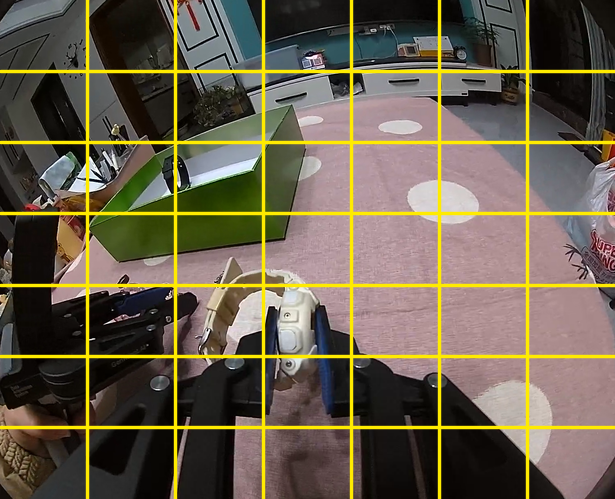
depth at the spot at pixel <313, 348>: 10 cm
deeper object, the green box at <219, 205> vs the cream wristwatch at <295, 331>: the green box
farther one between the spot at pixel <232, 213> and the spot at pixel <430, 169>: the spot at pixel <430, 169>
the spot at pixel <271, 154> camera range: 22 cm
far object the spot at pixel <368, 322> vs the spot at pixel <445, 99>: the spot at pixel <445, 99>
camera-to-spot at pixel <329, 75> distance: 148 cm
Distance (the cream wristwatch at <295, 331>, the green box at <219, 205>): 15 cm
